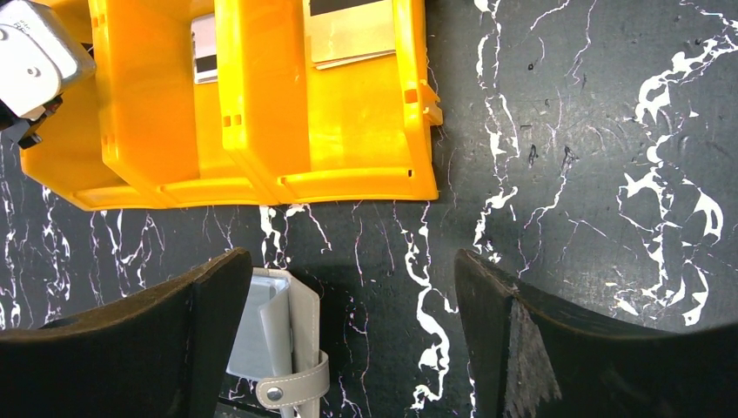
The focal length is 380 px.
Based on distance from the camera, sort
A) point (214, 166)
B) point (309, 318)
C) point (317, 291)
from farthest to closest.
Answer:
point (214, 166) > point (317, 291) > point (309, 318)

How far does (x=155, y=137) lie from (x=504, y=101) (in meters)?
0.272

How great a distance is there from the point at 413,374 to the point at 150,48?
33.5 cm

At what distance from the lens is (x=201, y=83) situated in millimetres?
341

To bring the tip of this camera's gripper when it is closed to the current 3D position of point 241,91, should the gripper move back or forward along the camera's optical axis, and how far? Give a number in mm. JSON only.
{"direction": "forward", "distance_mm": 87}

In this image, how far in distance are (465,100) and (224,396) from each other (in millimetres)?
351

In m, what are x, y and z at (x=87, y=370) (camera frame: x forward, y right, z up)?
(0.062, -0.047, -0.026)

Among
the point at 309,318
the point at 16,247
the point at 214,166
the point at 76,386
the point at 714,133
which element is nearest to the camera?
the point at 76,386

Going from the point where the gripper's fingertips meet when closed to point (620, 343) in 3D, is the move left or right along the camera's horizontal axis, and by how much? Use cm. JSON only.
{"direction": "right", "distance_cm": 4.3}

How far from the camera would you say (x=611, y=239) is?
9.24 inches

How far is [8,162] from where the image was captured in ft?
1.567

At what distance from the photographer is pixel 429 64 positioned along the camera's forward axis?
0.269 m

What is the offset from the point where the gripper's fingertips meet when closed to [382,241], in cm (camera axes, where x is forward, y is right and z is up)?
(14.4, 1.8, -0.5)

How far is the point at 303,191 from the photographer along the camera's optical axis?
0.883ft

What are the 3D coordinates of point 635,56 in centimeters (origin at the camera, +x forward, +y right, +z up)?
(22.2, 15.9, 9.3)

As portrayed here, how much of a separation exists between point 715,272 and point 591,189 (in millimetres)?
81

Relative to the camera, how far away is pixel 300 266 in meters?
0.323

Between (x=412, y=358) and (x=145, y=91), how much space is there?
0.982 feet

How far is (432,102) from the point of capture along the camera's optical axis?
0.726 ft

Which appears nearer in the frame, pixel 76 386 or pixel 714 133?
pixel 76 386

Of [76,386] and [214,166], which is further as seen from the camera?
[214,166]

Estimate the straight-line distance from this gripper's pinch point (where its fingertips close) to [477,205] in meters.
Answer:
0.144

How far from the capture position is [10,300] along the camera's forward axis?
1.651 ft

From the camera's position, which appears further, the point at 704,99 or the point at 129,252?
the point at 129,252

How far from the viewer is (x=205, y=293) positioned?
0.354ft

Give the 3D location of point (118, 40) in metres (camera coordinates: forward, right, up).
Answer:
(0.281, -0.189, 0.130)

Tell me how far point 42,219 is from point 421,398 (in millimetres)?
496
